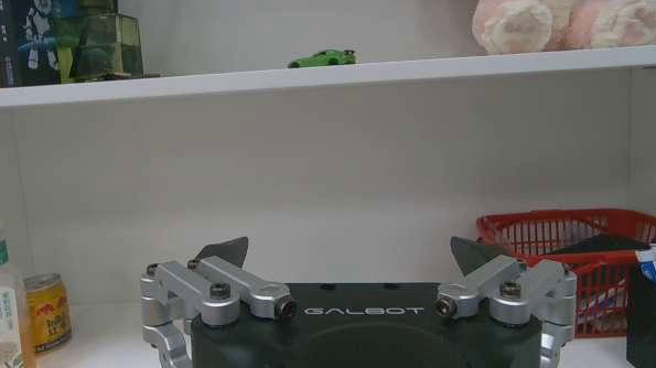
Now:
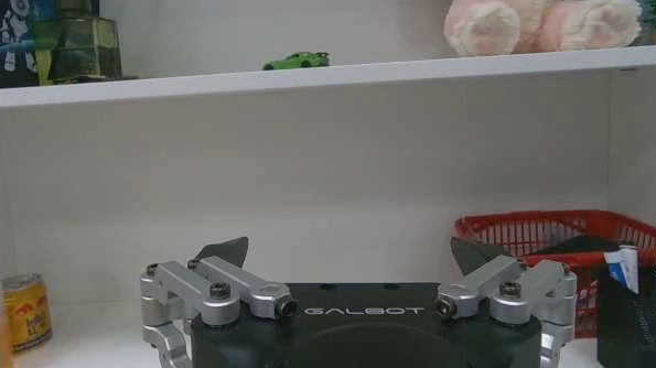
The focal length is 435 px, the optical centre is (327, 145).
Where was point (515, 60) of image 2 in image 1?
[549, 57]
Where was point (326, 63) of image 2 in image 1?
[354, 61]
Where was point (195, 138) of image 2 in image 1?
[214, 137]
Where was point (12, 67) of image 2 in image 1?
[35, 65]
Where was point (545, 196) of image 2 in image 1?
[565, 195]
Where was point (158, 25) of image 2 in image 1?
[177, 23]
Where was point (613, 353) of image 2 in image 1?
[644, 351]
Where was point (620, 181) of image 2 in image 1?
[641, 179]
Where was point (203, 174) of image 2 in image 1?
[222, 173]
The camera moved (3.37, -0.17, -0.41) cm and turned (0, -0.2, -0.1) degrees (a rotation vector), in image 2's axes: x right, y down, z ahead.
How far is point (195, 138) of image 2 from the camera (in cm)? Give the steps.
In image 1: (214, 137)
Lens distortion: small
Corrected for the turn = (214, 137) rotated by (0, 0.2, 0.1) degrees = (216, 137)
Shift in x = 216 - 195 = 21 px
Pixels from centre = 216 - 327 = -111 px
Depth = (focal length * move right - pixels from centre * move ahead) / shift = (435 * 3.37 - (-111) * (-0.41)) / 21 = (1465.95 - 45.51) / 21 = 1420.44 / 21 = 67.6 cm
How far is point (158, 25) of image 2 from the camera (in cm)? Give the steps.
In image 1: (177, 23)
Lens distortion: small
Corrected for the turn = (177, 23) rotated by (0, 0.2, 0.1) degrees = (179, 23)
Shift in x = 179 - 158 = 21 px
Pixels from centre = 179 - 327 = -148 px
Depth = (focal length * move right - pixels from centre * move ahead) / shift = (435 * 3.37 - (-148) * (-0.41)) / 21 = (1465.95 - 60.68) / 21 = 1405.27 / 21 = 66.9 cm
